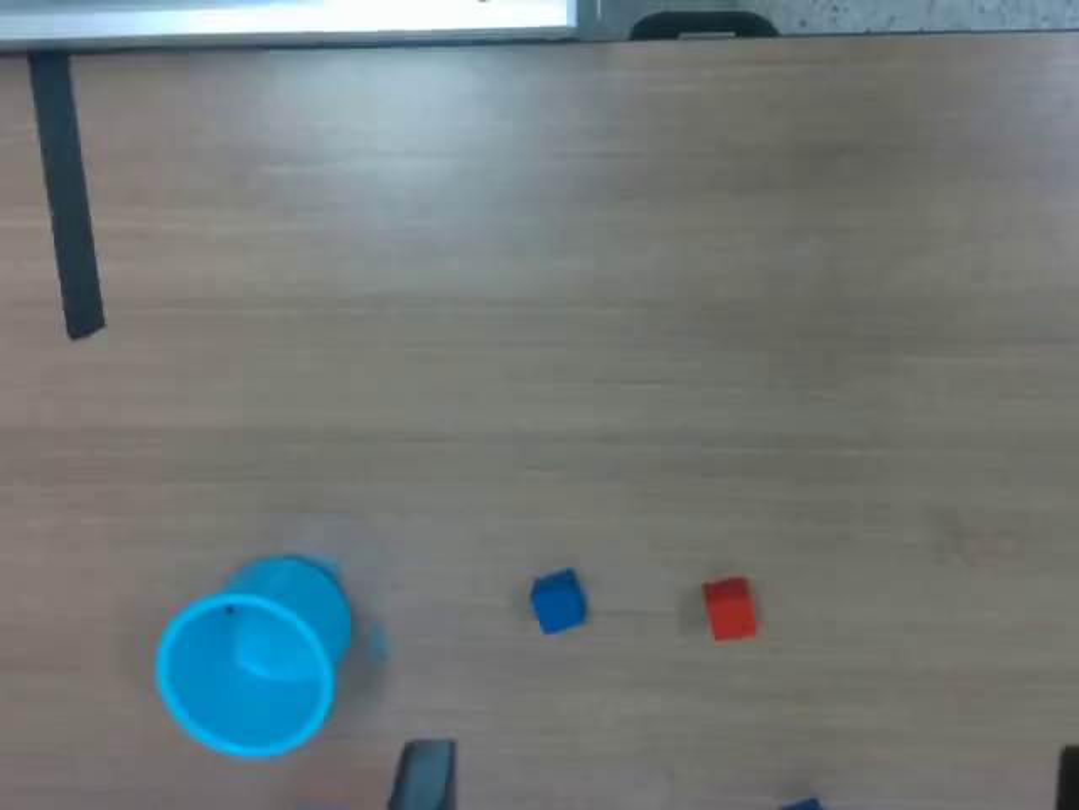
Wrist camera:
required jaw opening for the blue cup seen at (248, 658): 3.7 in
depth to the blue cube seen at (560, 606): 23.6 in
estimated depth of the blue cup seen at (248, 658): 25.4 in
width of the blue cube seen at (560, 606): 1.2 in
the blue cup seen at (248, 658) ↔ the blue cube seen at (560, 606) distance: 8.0 in
